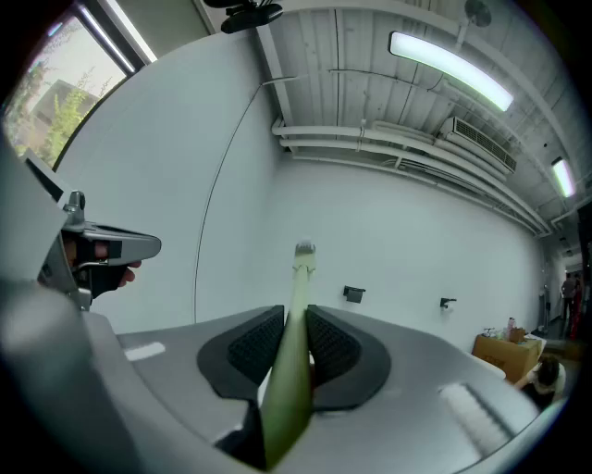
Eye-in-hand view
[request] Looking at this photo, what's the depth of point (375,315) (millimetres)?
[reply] Approximately 1112 millimetres.
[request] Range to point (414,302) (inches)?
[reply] Approximately 41.7 inches.
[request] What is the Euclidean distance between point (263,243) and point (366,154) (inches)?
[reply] Approximately 70.7 inches.
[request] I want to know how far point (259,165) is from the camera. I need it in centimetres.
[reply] Approximately 132.4 centimetres.
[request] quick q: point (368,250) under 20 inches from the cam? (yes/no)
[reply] No.
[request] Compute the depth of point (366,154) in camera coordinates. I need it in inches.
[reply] Approximately 63.8 inches.
